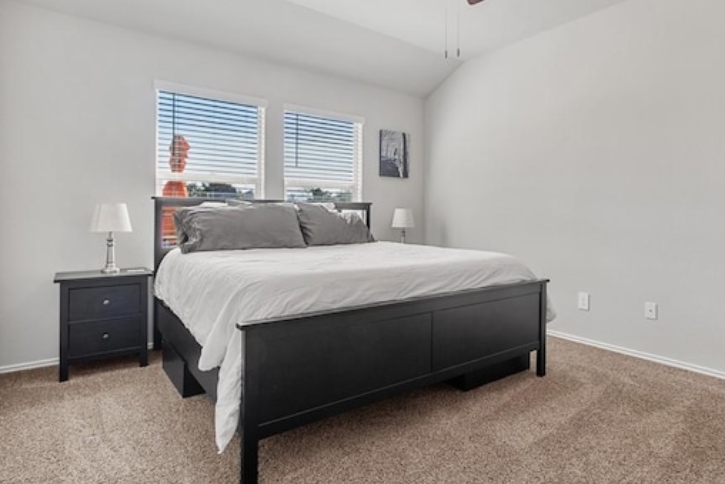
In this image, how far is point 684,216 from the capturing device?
2944 mm

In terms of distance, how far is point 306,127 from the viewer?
4.23 m

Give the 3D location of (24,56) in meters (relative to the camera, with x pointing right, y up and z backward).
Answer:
(-2.20, 1.22, -2.99)

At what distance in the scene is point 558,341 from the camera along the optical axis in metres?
3.65

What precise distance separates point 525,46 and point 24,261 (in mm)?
4235

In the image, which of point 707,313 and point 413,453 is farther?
point 707,313

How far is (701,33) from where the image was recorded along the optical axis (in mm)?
2796

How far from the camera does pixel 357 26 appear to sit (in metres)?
3.78

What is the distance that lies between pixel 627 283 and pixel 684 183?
0.82 metres

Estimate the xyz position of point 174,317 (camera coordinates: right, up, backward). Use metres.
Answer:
(-1.12, -0.45, -2.76)

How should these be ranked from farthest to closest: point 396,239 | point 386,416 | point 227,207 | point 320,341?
point 396,239 → point 227,207 → point 386,416 → point 320,341

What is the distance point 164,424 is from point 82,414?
49 centimetres

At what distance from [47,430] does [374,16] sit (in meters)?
3.47

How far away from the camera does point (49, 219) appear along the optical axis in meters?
3.12

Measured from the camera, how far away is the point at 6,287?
9.87 feet

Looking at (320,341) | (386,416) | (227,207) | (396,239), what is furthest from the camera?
(396,239)

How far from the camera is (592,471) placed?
180 centimetres

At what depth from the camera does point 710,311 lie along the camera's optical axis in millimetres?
2857

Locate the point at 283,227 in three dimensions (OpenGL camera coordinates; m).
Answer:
(-0.57, 0.11, -3.28)

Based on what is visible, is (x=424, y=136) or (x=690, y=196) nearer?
(x=690, y=196)

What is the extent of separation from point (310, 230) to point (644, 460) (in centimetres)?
246

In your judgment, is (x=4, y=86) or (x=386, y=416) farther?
(x=4, y=86)

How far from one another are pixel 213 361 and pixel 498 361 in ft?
5.25
